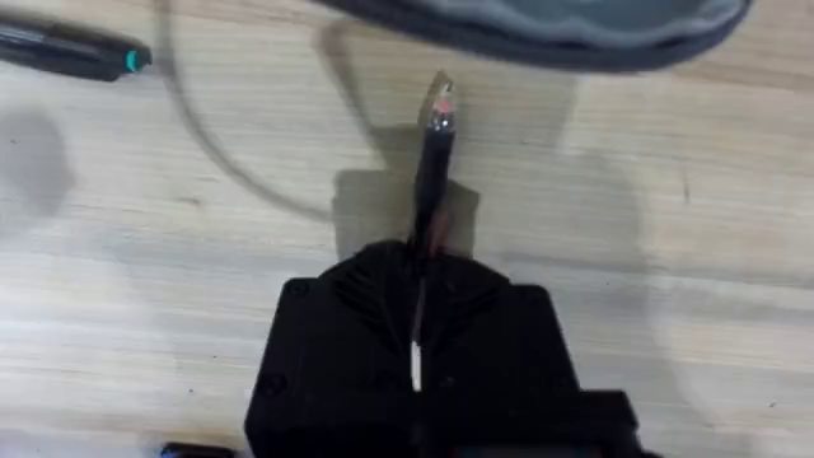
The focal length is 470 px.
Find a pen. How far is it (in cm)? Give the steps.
Position in the image: (46, 45)
Opposite edges: (67, 74), (77, 26)
Span in pixels = sqrt((77 - 67)^2 + (74 - 26)^2) = 49 px
Real span ≈ 1.6 cm
Depth = focal length * real span / span in pixels = 470 * 1.6 / 49 = 15.3 cm
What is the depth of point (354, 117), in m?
0.170
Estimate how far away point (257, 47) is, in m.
0.157
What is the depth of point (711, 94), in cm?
16.3
